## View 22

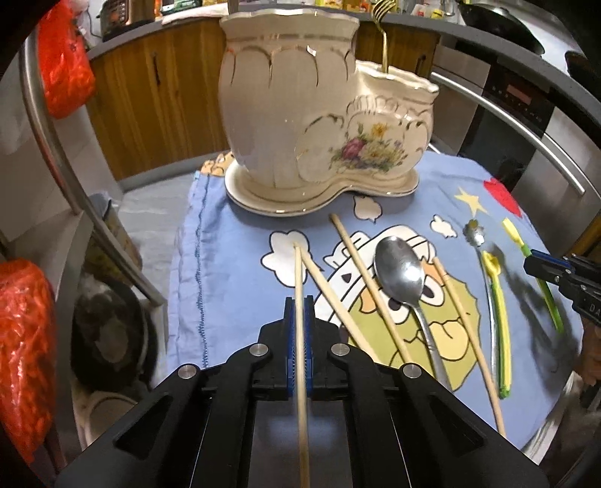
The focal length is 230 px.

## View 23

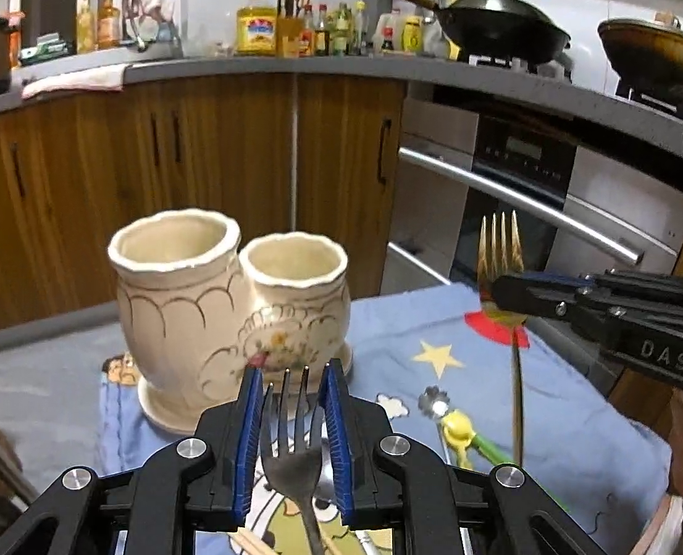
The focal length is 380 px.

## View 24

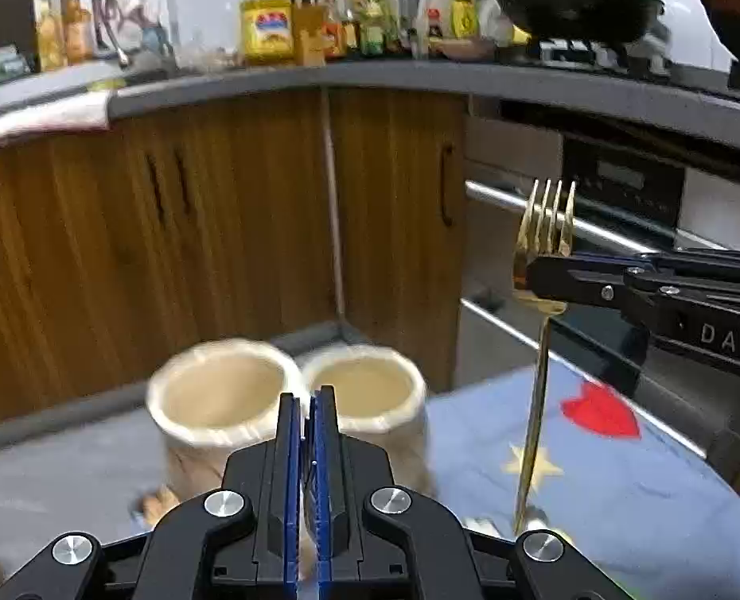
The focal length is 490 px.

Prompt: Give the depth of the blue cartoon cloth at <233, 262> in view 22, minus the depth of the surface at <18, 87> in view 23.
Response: -61.8 centimeters

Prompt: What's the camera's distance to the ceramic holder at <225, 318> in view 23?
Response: About 22.1 centimeters

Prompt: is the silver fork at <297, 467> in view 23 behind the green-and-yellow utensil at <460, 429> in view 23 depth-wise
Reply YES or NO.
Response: NO

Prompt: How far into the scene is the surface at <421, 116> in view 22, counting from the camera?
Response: About 13.2 centimeters

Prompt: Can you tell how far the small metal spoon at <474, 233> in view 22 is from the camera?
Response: About 18.8 centimeters

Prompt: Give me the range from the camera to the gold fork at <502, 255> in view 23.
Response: About 18.4 centimeters

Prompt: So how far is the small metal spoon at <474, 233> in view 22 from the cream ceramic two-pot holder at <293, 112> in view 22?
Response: About 20.6 centimeters

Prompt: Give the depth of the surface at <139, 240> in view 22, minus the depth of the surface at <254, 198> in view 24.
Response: -34.6 centimeters

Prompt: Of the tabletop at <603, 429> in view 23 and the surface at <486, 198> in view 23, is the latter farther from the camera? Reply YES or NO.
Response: YES

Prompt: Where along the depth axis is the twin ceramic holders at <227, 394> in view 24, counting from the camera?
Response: About 28.7 centimeters

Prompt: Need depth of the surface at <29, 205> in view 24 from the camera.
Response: About 82.9 centimeters

